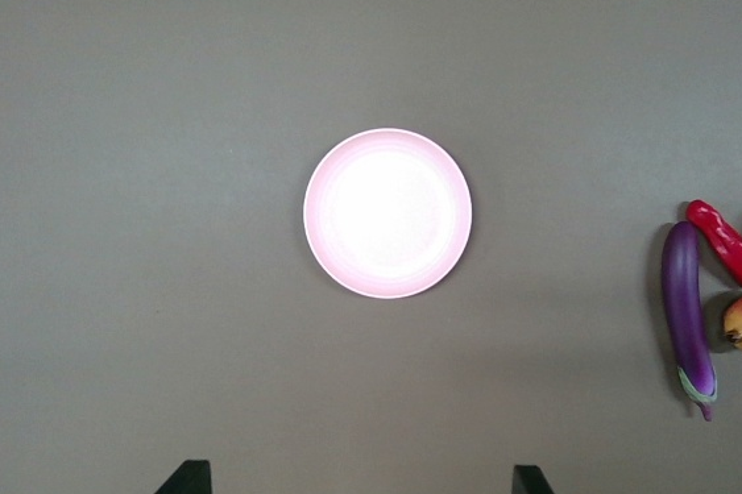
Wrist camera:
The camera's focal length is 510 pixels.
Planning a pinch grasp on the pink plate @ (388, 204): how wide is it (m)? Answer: 0.198 meters wide.
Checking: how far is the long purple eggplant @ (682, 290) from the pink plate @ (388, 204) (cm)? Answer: I'd say 36.4 centimeters.
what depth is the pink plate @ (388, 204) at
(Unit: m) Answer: Around 0.619 meters.
